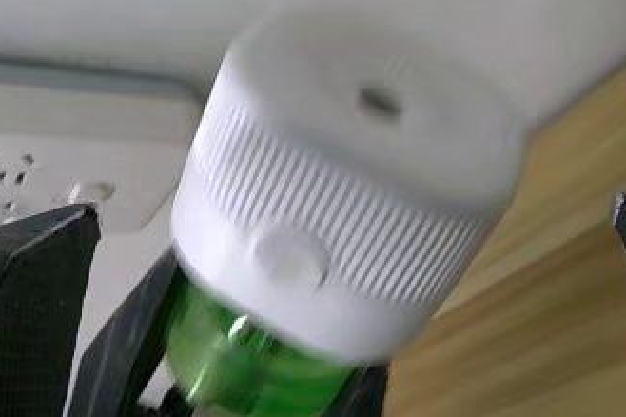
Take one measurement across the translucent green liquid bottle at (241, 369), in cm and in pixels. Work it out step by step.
Real span: about 3.9 cm
Endpoints: (167, 329), (321, 413)
Span in the image = sqrt((321 - 167)^2 + (413 - 329)^2) = 175 px
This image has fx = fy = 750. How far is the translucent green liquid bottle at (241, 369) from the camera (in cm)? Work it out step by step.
Depth = focal length * real span / span in the image = 750 * 3.9 / 175 = 16.7 cm
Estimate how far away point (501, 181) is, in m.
0.115
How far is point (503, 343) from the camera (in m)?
0.391
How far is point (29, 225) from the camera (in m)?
0.092
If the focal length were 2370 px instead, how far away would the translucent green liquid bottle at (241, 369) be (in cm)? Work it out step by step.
Depth = focal length * real span / span in the image = 2370 * 3.9 / 175 = 52.8 cm
